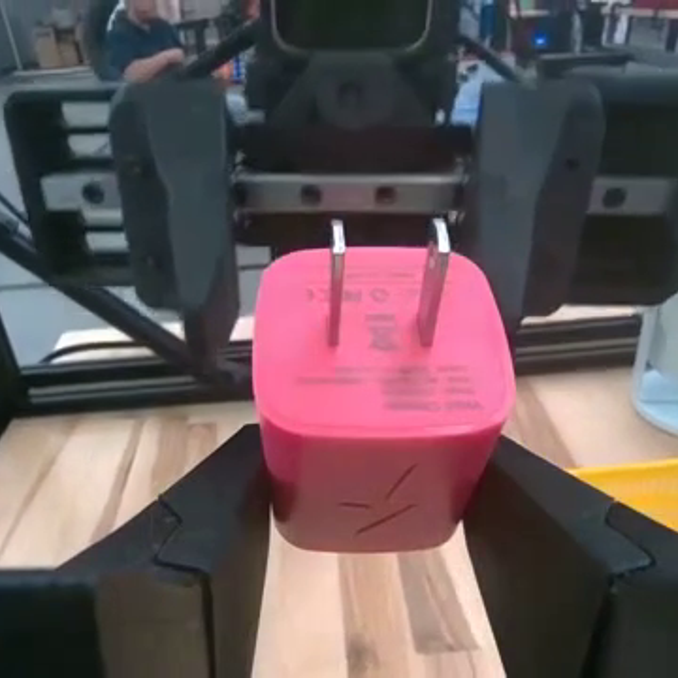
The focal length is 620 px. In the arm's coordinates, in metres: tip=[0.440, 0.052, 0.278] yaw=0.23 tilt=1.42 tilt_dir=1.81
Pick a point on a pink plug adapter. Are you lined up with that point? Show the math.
Pink plug adapter: pixel (383, 351)
Spot straight below the gripper: (368, 448)
Error right in the image ≈ 0.001 m
Error up in the image ≈ -0.016 m (measured parallel to the ground, though from here the point appears above the landing spot)
Image right, in the arm's axes = (cos(yaw), sin(yaw)) = (cos(0.23), sin(0.23)) = (0.974, 0.228)
Image up, in the arm's axes = (-sin(yaw), cos(yaw)) = (-0.228, 0.974)
Move = error right × image right + error up × image up = 0.001 × (0.974, 0.228) + (-0.016) × (-0.228, 0.974) = (0.005, -0.015) m
New position = tip + move = (0.440, 0.052) + (0.005, -0.015) = (0.445, 0.037) m
Distance to move = √(0.005² + (-0.015)²) = 0.016 m
Lined up (within 0.02 m)? 0.016 < 0.02, so yes
